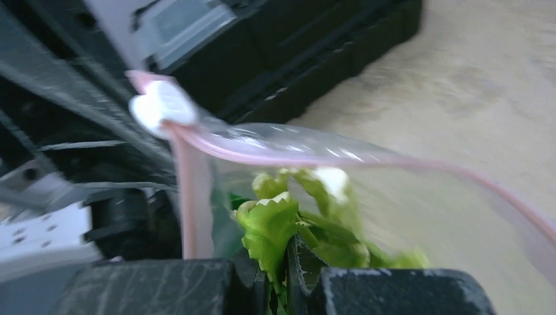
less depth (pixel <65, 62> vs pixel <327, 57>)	pixel <65, 62>
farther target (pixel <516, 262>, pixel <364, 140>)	pixel <364, 140>
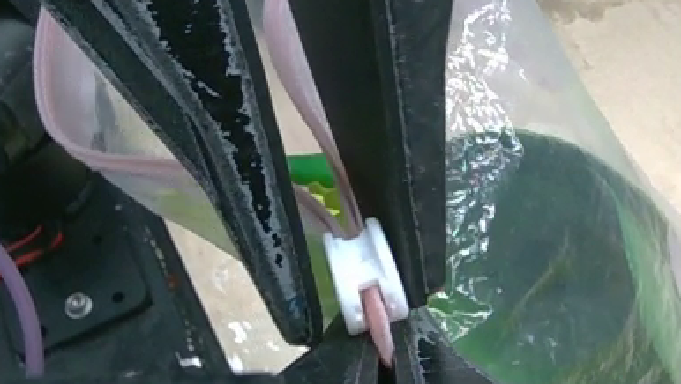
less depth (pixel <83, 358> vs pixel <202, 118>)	pixel <202, 118>
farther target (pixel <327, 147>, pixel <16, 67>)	pixel <16, 67>
